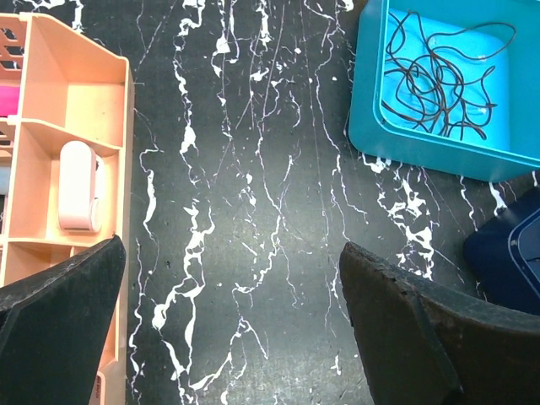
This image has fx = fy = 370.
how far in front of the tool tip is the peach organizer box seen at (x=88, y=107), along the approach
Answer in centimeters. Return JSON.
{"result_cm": 20.2}

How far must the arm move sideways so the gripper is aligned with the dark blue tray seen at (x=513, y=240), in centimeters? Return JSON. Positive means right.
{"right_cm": 23.8}

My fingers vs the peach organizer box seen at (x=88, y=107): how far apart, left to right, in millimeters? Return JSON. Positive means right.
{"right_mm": -133}

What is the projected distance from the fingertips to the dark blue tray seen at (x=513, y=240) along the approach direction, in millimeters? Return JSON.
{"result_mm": 91}

